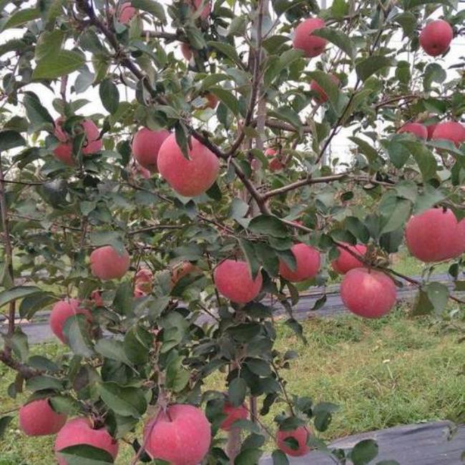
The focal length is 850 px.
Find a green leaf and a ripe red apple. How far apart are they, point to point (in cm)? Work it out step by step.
Green leaf: at (59, 65), depth ~ 108.6 cm
Ripe red apple: at (187, 169), depth ~ 119.4 cm
Offset in the image plane ~ 20.1 cm
Depth offset = 119.4 - 108.6 = 10.8 cm
Total distance = sqrt(offset in the image plane**2 + depth offset**2) = sqrt(20.1**2 + 10.8**2) = 22.8 cm
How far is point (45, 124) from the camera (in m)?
1.30
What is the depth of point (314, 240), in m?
1.28
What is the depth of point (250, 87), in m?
1.15
